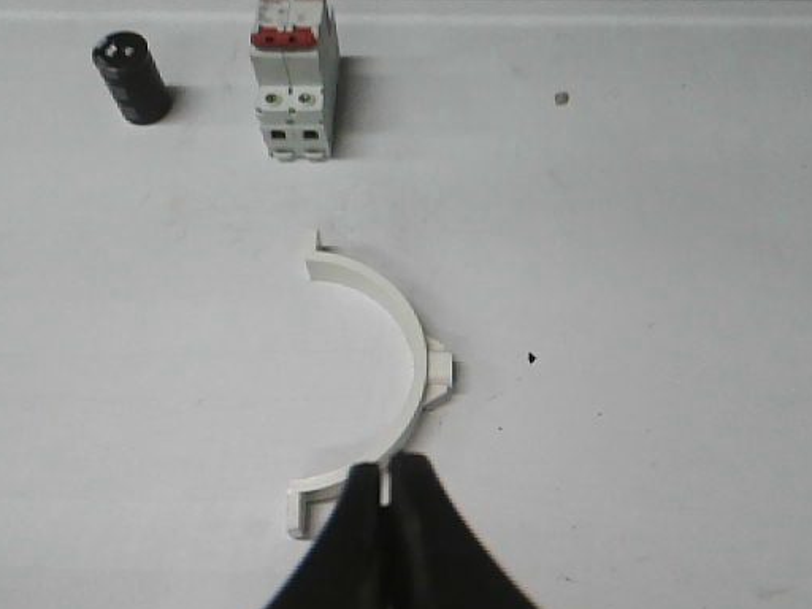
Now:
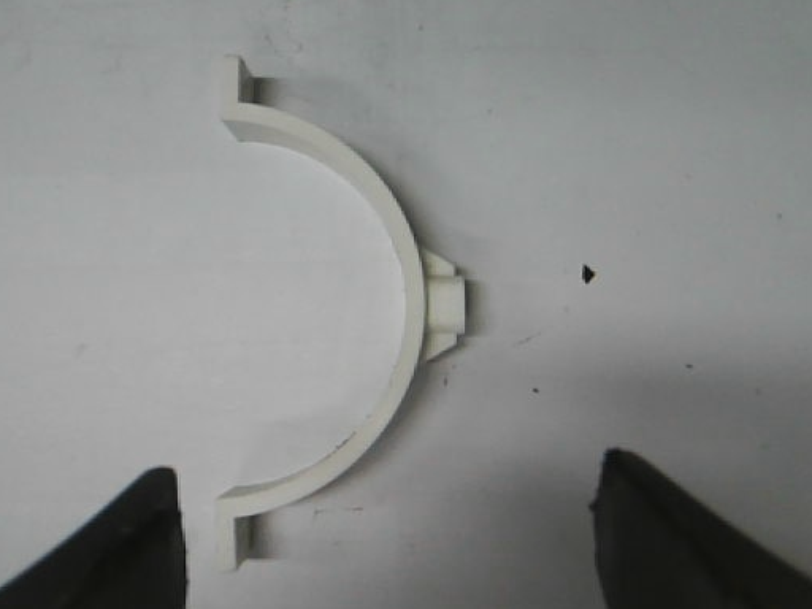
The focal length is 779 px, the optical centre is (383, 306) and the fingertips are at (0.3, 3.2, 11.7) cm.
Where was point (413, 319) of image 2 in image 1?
[418, 381]
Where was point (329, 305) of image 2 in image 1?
[362, 376]
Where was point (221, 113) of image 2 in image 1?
[305, 257]
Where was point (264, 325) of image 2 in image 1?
[318, 388]
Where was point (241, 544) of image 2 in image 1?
[302, 513]
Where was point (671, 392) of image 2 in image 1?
[589, 430]
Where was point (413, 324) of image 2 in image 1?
[418, 384]
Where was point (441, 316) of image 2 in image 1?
[437, 372]
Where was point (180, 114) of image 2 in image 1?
[275, 265]
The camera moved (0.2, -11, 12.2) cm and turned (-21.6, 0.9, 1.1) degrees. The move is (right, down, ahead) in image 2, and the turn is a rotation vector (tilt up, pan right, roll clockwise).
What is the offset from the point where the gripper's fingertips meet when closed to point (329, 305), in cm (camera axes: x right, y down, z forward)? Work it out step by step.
In image 1: (362, 376)
Lens distortion: small
Corrected for the turn = (362, 376) rotated by (21.6, -0.9, -1.1) degrees = (347, 76)
Disparity in y = 76 - 305 = -229 px
Pixels from centre = 76 - 306 = -230 px
Depth = (focal length · move down - pixels from centre · move ahead) / disparity = (779 · (-11) - (-230) · 12.2) / (-229) = (-8569 - (-2806)) / (-229) = -5763 / (-229) = 25.2 cm
Right of the camera = (x - centre x) · depth / focal length = (329 - 383) · 25.2 / 779 = -1.7 cm
Down from the camera = (y - centre y) · depth / focal length = (305 - 306) · 25.2 / 779 = 0.0 cm
From the fingertips = (right, down, depth) - fingertips = (-1.7, 0.0, 25.2) - (0.3, 3.2, 11.7) = (-2.0, -3.2, 13.5) cm
Would the fingertips close on that exact spot? no
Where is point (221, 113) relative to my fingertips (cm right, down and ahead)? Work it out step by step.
In image 1: (305, 257)
Lens distortion: small
Corrected for the turn = (305, 257) rotated by (21.6, -0.9, -1.1) degrees = (280, -59)
Disparity in y = -59 - 113 = -172 px
Pixels from centre = -59 - 306 = -365 px
Depth = (focal length · move down - pixels from centre · move ahead) / disparity = (779 · (-11) - (-365) · 12.2) / (-172) = (-8569 - (-4453)) / (-172) = -4116 / (-172) = 23.9 cm
Right of the camera = (x - centre x) · depth / focal length = (221 - 383) · 23.9 / 779 = -5.0 cm
Down from the camera = (y - centre y) · depth / focal length = (113 - 306) · 23.9 / 779 = -5.9 cm
From the fingertips = (right, down, depth) - fingertips = (-5.0, -5.9, 23.9) - (0.3, 3.2, 11.7) = (-5.3, -9.1, 12.2) cm
Would the fingertips close on that exact spot? no
